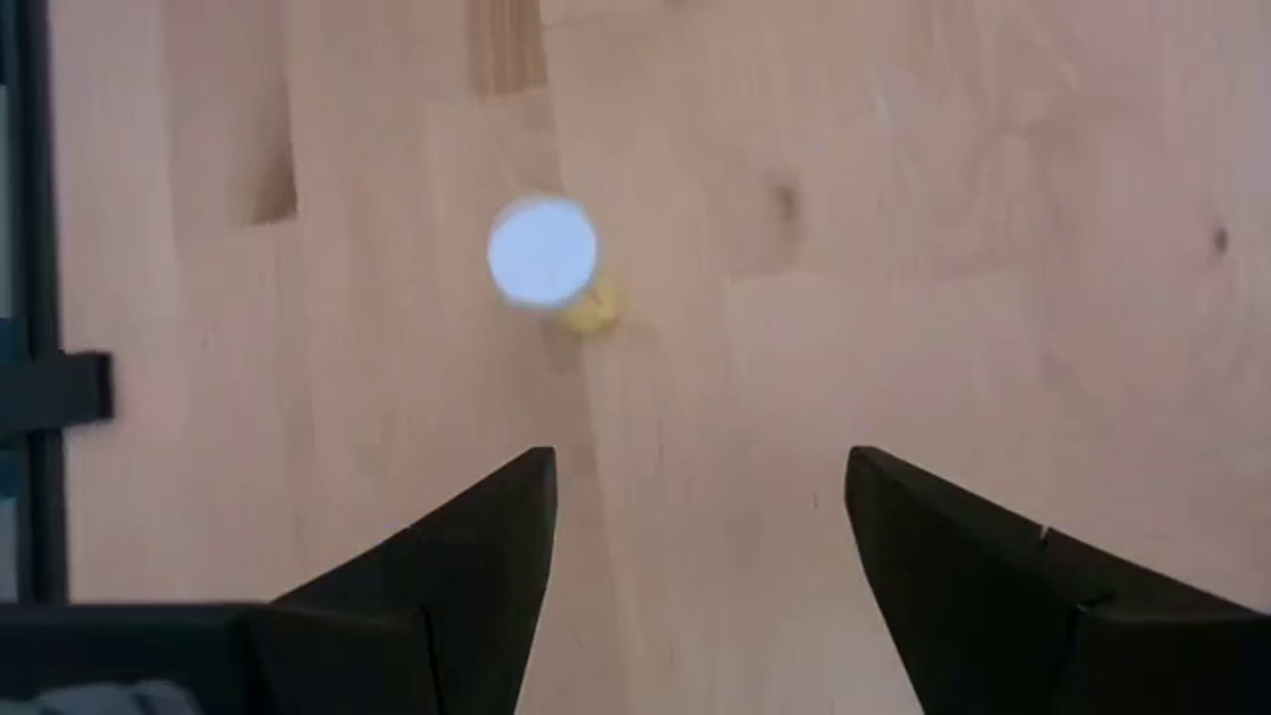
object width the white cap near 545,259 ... 25 mm.
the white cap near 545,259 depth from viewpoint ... 150 mm.
